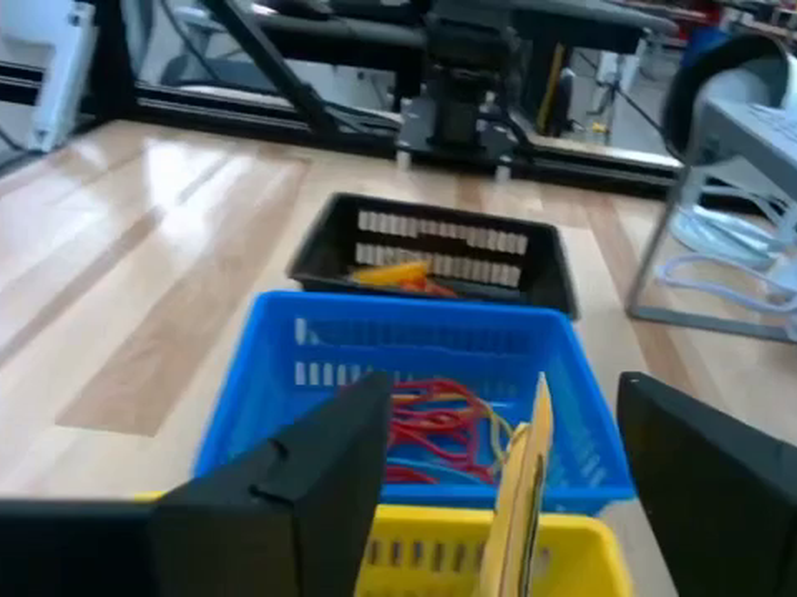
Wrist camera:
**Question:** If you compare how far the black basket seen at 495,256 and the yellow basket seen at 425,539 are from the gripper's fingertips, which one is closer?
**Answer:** The yellow basket

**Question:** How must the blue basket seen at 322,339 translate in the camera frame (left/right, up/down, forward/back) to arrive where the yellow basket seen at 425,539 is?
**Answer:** 57mm right; 56mm down; 102mm back

